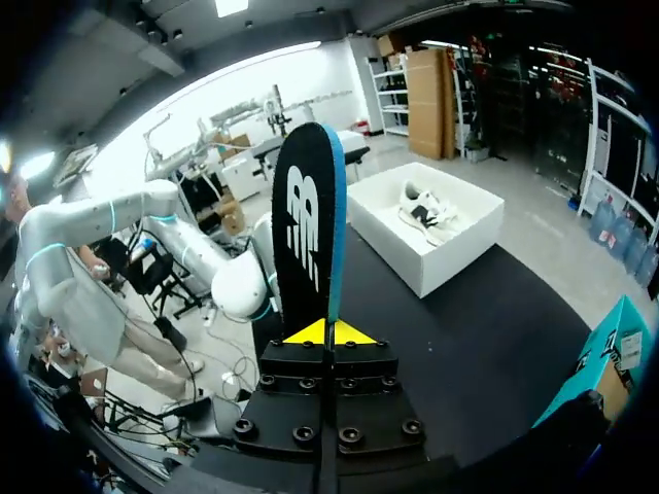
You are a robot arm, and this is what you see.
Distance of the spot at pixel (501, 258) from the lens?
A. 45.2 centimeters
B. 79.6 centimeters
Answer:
A
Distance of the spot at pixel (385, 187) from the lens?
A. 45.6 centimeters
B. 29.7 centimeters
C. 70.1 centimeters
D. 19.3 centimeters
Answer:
C
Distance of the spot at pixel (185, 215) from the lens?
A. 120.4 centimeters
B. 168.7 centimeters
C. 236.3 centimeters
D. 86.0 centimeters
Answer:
B
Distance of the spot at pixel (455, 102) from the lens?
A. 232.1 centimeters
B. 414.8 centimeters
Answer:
A
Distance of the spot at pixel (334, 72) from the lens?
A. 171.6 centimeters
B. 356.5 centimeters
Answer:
B
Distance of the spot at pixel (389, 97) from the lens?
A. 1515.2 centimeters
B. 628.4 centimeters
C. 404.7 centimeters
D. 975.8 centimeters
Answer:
C
